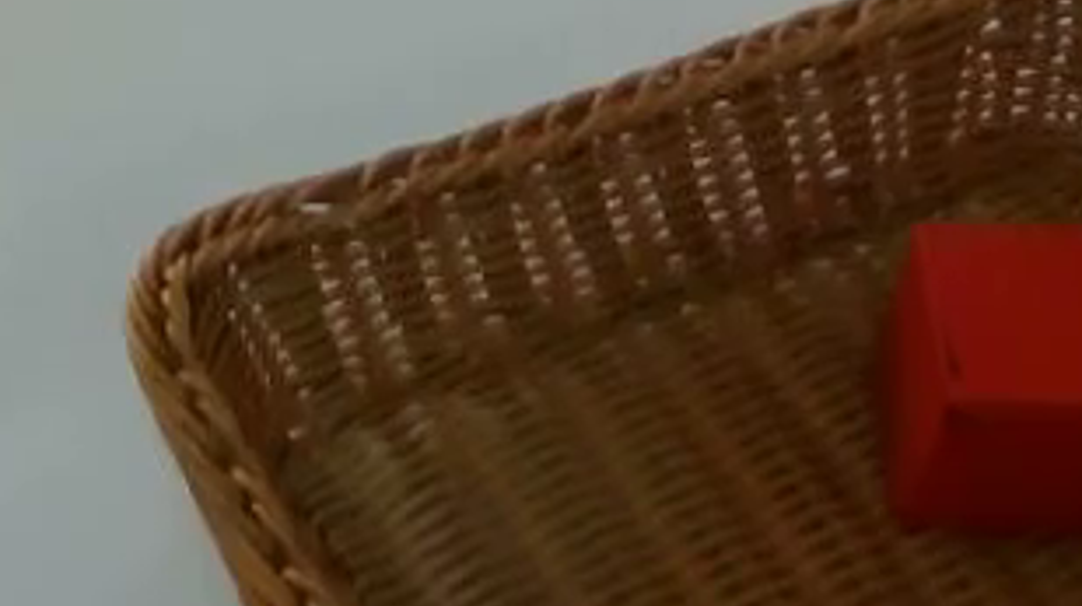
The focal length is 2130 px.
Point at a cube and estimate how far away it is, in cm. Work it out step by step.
Pixel: (1027, 376)
Endpoints: (1034, 225), (1034, 537)
Apparent span = 537 - 225 = 312 px
Actual span ~ 6.9 cm
Depth = focal length * actual span / apparent span = 2130 * 6.9 / 312 = 47.1 cm
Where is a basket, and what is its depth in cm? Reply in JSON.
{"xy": [278, 569], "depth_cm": 42.6}
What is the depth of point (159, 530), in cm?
50.2
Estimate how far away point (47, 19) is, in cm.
60.4
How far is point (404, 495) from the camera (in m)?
0.491
